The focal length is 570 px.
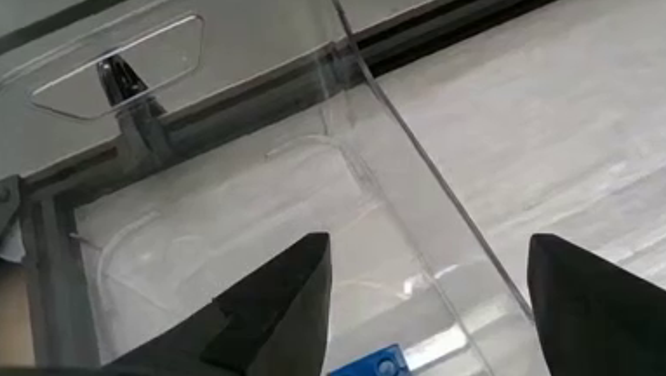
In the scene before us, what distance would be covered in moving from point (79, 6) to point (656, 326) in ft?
6.711

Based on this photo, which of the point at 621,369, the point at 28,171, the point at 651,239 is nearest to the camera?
the point at 621,369

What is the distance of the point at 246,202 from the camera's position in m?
0.301

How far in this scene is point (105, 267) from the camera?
11.83 inches

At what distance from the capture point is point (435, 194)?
0.282m

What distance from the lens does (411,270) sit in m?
0.268

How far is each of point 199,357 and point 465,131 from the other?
25.1cm

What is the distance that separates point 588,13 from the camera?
31.2cm

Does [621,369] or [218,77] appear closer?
[621,369]

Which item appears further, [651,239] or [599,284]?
[651,239]

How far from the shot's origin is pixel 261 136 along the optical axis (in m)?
0.318

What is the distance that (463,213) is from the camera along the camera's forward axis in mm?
274

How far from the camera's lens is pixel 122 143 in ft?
1.003

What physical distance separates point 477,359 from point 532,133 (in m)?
0.118

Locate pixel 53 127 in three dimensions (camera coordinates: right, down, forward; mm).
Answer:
(-155, -34, 319)

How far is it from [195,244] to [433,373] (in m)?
0.135

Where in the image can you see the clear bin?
(253, 145)

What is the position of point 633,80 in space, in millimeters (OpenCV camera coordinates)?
(160, -57, 288)
